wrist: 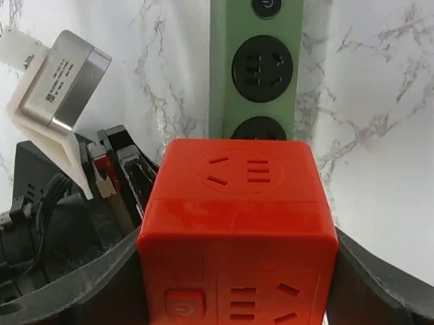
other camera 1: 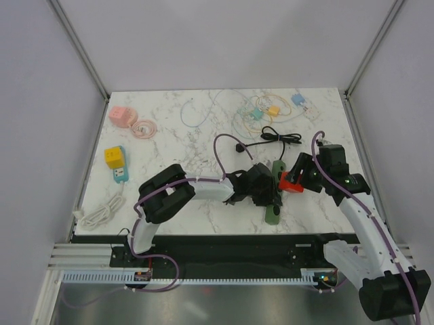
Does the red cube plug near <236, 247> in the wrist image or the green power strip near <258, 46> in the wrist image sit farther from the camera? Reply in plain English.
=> The green power strip is further away.
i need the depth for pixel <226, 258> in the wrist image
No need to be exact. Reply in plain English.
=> It's roughly 11 cm from the lens.
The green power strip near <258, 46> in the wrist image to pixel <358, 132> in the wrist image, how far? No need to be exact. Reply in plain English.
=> Around 9 cm, point to point.
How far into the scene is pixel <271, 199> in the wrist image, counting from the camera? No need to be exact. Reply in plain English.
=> Somewhere near 12 cm.
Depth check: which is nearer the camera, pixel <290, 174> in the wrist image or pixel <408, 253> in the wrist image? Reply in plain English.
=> That's pixel <290, 174> in the wrist image.
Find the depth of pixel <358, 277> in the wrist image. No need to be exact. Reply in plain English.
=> Looks like 9 cm.
